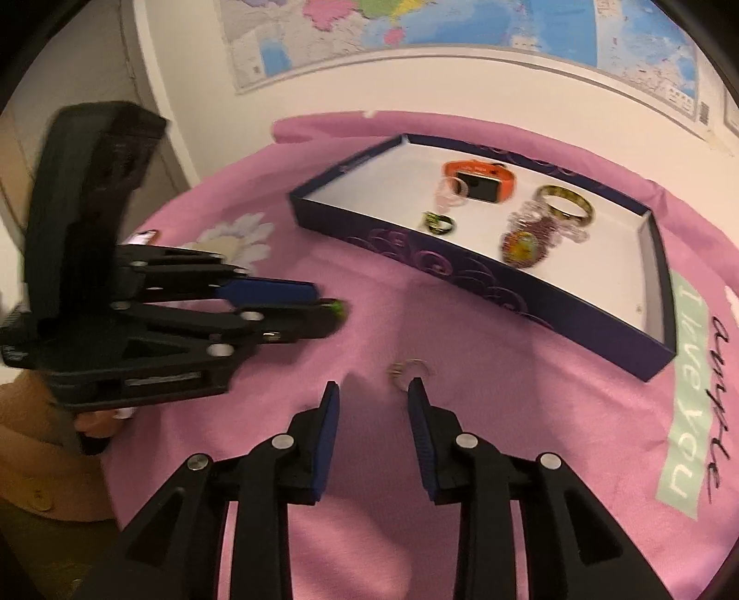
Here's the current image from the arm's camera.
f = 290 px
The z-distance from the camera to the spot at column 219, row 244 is 24.3 centimetres.
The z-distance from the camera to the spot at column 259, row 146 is 63.1 centimetres.
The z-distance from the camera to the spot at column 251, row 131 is 60.3 centimetres.
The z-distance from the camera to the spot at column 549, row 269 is 16.3 centimetres.
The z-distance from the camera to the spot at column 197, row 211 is 31.5 centimetres.
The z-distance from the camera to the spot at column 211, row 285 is 14.0 centimetres.
